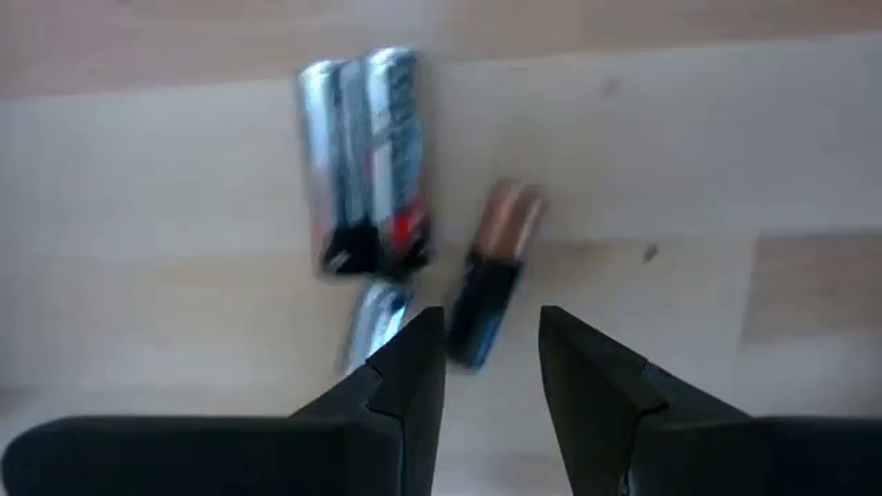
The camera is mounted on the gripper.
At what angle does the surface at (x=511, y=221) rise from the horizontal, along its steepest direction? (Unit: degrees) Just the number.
5
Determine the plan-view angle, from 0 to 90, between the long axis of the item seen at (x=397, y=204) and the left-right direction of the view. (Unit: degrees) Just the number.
89
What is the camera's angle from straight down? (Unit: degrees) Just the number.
20
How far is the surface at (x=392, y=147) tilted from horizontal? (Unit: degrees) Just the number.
26
